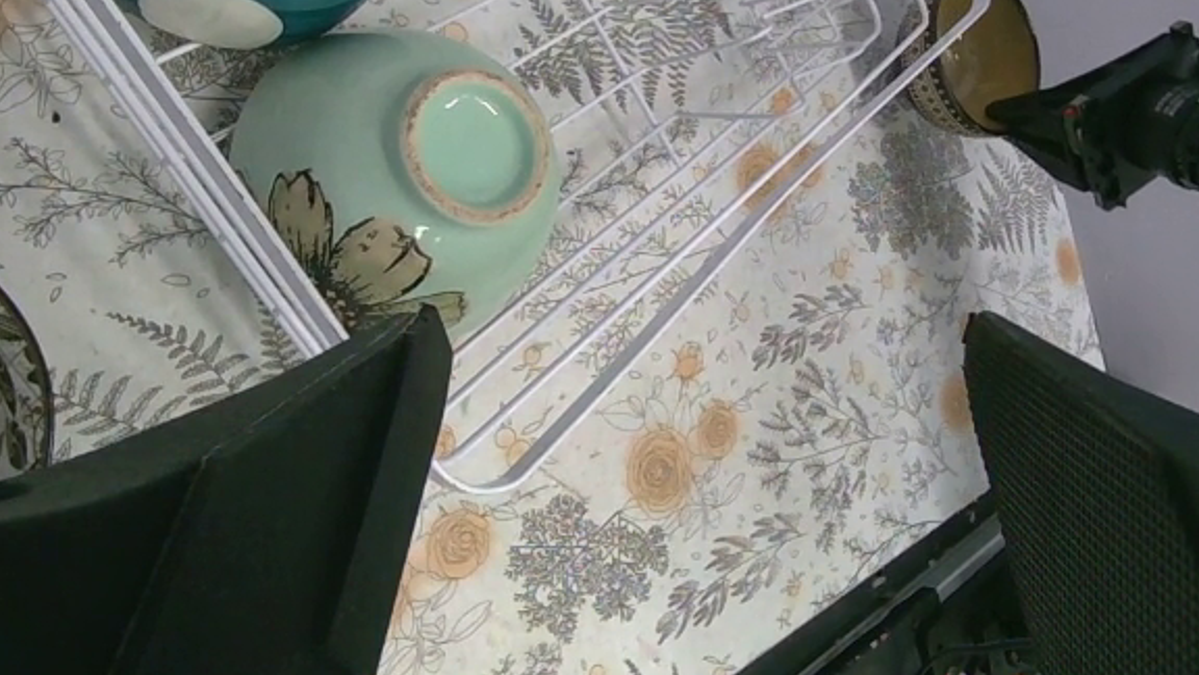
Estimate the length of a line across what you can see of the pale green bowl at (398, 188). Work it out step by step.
Real size ≈ 10.9 cm
Opposite edges: (253, 96), (546, 242)
Size in the image = √((546 − 253)² + (242 − 96)²) = 327 px
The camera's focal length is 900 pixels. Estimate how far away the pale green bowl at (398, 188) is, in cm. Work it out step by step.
Distance from the camera = focal length × real size ÷ size in the image = 900 × 10.9 ÷ 327 = 30.0 cm
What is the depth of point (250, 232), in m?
0.22
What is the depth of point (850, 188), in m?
0.57
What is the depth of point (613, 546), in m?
0.40
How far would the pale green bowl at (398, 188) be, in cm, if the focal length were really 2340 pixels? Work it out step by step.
Distance from the camera = focal length × real size ÷ size in the image = 2340 × 10.9 ÷ 327 = 78.0 cm
